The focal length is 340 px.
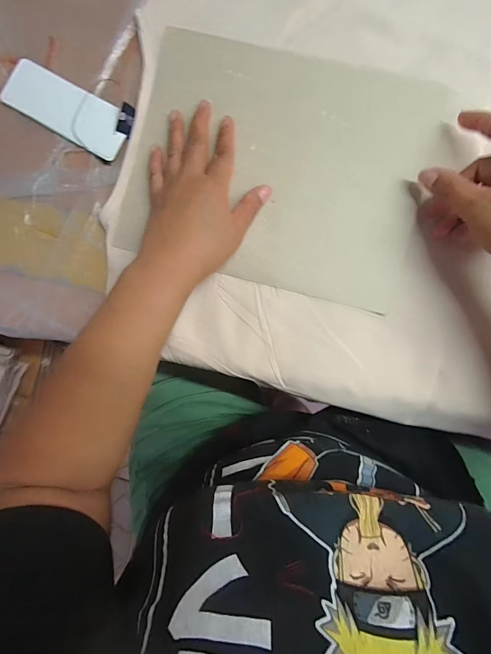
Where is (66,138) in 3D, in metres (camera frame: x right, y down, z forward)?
(-0.164, -0.172, 0.300)

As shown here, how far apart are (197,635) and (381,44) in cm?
42.7

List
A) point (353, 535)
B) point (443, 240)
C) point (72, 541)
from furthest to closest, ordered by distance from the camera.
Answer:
point (443, 240) → point (72, 541) → point (353, 535)

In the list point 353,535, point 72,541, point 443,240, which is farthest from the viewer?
point 443,240

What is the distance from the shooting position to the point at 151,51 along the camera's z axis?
294mm

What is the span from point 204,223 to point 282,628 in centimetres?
24.0

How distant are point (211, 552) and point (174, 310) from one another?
6.16 inches

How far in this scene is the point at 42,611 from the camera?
21.0cm

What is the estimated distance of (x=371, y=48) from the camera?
294mm

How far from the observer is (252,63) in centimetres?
29.6

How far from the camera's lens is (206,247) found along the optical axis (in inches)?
9.98

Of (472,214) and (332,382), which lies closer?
(472,214)

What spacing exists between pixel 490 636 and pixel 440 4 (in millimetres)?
436

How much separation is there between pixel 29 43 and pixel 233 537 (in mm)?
441

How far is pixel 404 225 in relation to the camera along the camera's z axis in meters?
0.293

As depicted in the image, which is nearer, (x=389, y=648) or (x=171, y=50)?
(x=389, y=648)

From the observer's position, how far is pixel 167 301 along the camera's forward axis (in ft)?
0.816

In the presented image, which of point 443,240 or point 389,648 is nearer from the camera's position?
point 389,648

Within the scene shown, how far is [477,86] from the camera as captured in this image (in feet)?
0.964

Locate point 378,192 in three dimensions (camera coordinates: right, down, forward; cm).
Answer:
(11.5, -11.6, 29.4)

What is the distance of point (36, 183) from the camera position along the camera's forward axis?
29.6 centimetres

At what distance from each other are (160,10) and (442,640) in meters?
0.470

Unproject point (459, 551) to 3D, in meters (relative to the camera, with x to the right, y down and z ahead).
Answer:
(0.111, 0.117, 0.184)
